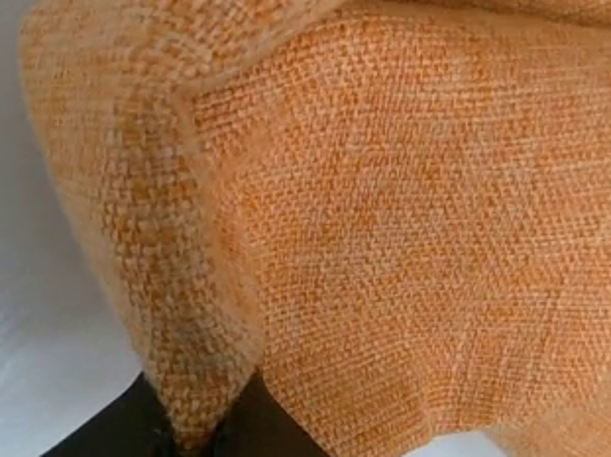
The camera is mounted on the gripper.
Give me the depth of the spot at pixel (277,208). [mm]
144 millimeters

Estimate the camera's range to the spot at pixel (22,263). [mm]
159 millimeters

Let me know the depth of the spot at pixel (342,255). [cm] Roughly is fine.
16 centimeters

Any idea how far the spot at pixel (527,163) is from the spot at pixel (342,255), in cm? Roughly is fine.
4 centimeters

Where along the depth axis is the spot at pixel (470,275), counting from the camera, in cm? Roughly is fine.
17 centimeters

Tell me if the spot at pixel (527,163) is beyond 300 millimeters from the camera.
nope

